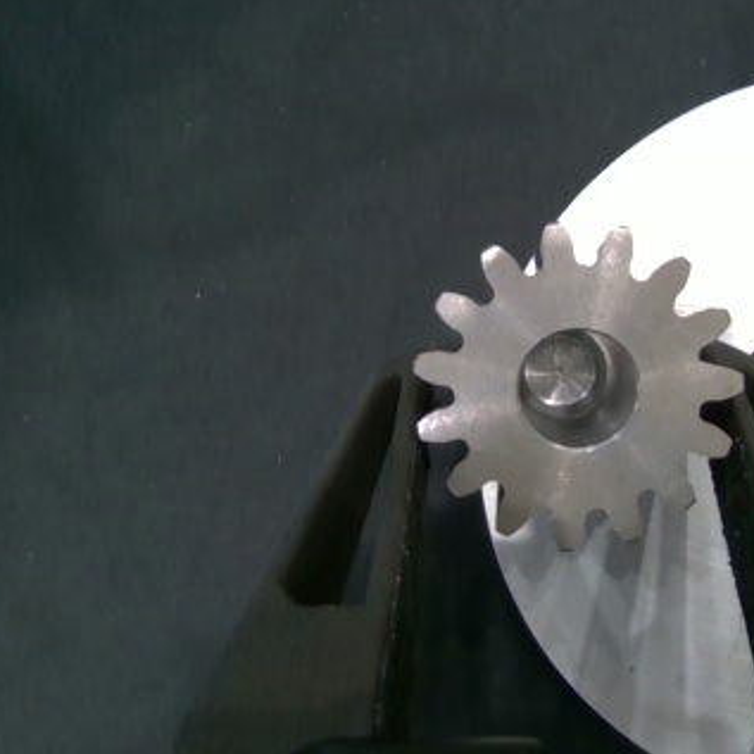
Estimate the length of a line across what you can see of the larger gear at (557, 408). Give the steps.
Actual size: about 3.8 cm
Edge pixels: (477, 489), (686, 280)
Size in the image = sqrt((686 - 477)^2 + (489 - 280)^2) = 296 px
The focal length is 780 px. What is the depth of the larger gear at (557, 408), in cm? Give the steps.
Distance from the camera = focal length * actual size / size in the image = 780 * 3.8 / 296 = 10.0 cm
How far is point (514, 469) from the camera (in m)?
0.100
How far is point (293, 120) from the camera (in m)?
0.158
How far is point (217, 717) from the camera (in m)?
0.067
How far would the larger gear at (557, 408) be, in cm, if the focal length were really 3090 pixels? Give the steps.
Distance from the camera = focal length * actual size / size in the image = 3090 * 3.8 / 296 = 39.7 cm
